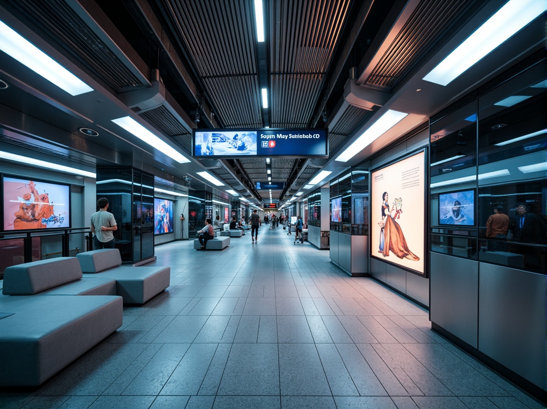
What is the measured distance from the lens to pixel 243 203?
101 ft

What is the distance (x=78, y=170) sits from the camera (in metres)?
8.30

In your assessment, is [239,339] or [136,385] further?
[239,339]

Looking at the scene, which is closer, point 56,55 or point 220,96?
point 56,55

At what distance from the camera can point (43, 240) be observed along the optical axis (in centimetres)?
578

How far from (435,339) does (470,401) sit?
1.10 meters

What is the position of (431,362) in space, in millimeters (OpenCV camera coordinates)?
(1651, 1651, 2539)

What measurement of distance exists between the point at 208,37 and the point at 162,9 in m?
0.53

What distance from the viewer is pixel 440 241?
3248 millimetres

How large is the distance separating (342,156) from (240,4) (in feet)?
12.6

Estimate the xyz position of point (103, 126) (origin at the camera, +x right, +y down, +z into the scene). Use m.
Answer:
(-2.96, -1.36, 4.24)

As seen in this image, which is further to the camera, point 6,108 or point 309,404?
point 6,108

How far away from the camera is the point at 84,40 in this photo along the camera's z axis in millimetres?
2467

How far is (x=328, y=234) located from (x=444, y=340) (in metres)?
8.56

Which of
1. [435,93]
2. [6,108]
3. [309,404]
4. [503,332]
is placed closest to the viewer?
[309,404]

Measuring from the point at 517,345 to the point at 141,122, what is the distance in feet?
17.8

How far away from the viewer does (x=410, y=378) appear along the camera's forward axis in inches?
89.1

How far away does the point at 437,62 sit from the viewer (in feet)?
7.28

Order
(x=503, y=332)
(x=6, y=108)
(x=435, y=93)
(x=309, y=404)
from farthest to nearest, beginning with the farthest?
(x=6, y=108)
(x=435, y=93)
(x=503, y=332)
(x=309, y=404)

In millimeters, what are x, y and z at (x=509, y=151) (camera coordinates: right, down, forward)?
(2221, -502, 2289)

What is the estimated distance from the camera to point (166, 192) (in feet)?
44.6

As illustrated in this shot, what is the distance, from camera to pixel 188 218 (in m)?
15.8

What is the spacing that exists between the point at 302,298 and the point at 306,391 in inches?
97.5
